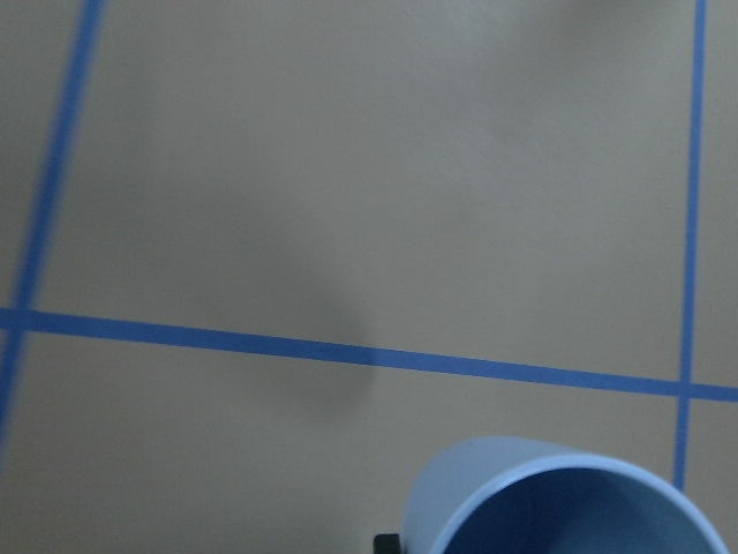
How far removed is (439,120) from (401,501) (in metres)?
0.219

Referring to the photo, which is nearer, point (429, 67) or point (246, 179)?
point (246, 179)

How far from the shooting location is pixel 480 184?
1.057 feet

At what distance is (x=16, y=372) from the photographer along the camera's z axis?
25.7 centimetres

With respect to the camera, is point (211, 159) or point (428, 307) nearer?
point (211, 159)

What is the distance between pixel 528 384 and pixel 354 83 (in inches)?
8.01

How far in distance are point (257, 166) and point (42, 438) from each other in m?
0.172

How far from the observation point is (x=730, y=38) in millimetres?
377

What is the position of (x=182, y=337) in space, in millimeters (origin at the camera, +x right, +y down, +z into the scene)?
(-96, 29, 275)

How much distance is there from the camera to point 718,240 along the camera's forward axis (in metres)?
0.359

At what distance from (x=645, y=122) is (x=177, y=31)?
0.966 feet

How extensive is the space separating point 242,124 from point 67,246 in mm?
109

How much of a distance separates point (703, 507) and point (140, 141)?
0.401 meters

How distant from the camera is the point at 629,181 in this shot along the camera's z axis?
347mm

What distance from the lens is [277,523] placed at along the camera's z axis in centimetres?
27.9

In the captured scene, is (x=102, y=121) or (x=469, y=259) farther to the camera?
(x=469, y=259)

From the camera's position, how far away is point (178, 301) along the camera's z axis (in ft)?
0.910

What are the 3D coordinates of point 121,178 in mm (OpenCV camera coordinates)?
(-128, -52, 276)

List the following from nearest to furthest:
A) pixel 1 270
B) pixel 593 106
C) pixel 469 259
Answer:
pixel 1 270
pixel 469 259
pixel 593 106

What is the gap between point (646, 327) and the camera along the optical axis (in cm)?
34.0

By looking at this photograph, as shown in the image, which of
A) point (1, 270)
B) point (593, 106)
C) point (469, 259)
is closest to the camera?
point (1, 270)

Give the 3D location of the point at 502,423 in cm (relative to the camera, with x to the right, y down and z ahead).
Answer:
(7.7, 8.3, 31.2)

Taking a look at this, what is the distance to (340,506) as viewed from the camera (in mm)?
288
